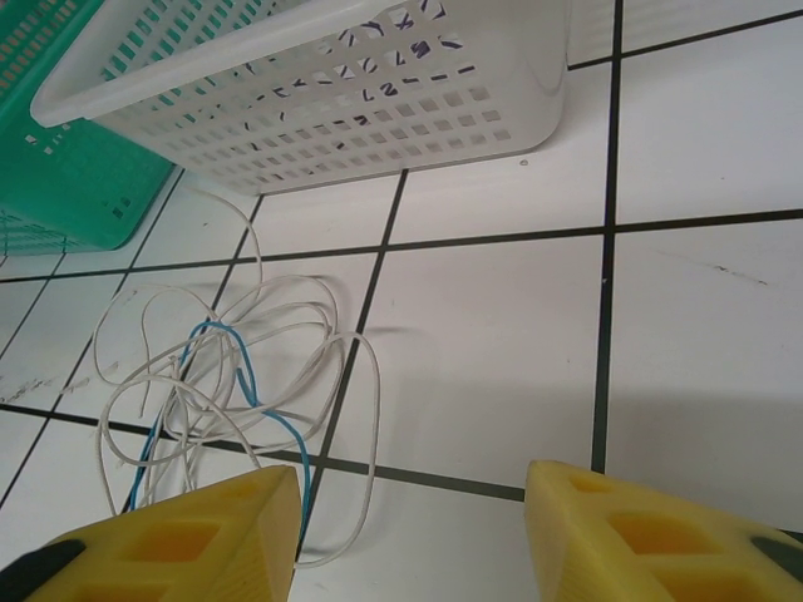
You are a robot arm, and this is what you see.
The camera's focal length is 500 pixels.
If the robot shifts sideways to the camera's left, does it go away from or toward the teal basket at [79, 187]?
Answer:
Toward
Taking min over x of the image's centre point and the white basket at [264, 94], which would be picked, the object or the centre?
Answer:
The object
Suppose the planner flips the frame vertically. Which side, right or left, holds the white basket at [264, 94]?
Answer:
Left
